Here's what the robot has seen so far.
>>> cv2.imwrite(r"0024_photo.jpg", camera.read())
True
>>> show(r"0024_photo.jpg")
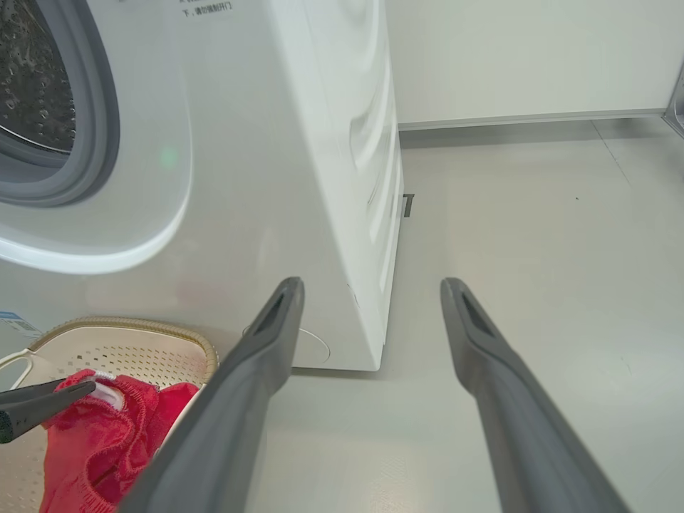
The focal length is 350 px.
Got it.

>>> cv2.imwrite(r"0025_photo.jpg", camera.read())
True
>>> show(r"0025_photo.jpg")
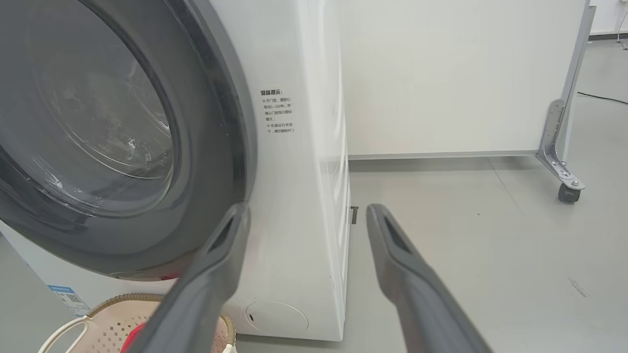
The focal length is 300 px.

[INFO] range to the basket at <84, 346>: 41.6 centimeters
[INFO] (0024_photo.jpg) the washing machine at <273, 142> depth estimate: 23.4 centimeters
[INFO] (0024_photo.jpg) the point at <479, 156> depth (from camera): 80.4 centimeters
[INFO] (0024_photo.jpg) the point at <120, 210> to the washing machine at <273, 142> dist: 18.4 centimeters
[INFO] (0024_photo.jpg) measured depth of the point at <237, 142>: 23.8 centimeters
